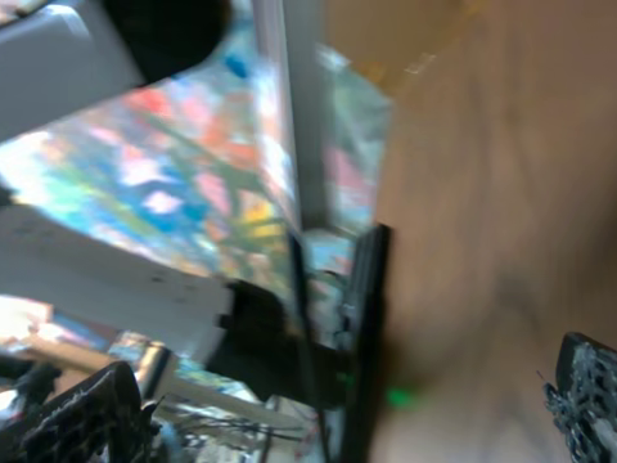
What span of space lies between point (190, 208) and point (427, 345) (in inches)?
42.92

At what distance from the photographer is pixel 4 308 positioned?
2933mm

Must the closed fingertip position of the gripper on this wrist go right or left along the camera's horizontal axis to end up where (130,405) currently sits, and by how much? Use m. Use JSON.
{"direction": "left", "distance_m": 0.044}

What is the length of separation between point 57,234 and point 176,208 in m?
1.04

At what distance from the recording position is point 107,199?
4.673 ft

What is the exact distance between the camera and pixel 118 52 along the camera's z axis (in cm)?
23.7

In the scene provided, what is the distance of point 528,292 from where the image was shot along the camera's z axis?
1.001 feet

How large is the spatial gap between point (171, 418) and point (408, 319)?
127.2cm

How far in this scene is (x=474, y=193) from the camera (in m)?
0.42

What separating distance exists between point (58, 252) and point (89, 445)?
0.981 feet

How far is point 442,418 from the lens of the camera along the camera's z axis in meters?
0.33

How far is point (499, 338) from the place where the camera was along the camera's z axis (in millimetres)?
311

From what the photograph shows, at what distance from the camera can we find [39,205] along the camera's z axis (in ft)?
5.14

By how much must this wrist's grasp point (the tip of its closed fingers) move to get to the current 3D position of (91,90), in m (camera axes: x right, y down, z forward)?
(-0.132, -0.117, 0.157)

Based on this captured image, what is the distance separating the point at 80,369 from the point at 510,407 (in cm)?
380.9

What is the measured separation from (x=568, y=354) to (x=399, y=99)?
703 mm

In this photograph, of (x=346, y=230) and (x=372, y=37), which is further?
(x=346, y=230)

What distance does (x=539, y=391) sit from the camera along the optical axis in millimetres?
263

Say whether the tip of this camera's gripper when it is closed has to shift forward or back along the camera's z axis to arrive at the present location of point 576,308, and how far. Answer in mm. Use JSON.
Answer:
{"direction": "forward", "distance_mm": 170}

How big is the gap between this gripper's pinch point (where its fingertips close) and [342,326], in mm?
389

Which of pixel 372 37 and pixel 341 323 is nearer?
pixel 341 323

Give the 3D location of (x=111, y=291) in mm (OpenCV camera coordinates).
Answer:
(-156, 48, 341)

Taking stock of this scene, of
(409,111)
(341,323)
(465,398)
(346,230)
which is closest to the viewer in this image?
(465,398)

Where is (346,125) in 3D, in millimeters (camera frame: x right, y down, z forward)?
(85, -232, 909)

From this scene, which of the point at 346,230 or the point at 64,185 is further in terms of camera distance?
the point at 64,185

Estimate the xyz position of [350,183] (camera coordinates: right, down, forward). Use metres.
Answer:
(0.108, -0.123, 1.054)

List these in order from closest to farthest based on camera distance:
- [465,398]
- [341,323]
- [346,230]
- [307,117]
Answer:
[307,117]
[465,398]
[341,323]
[346,230]
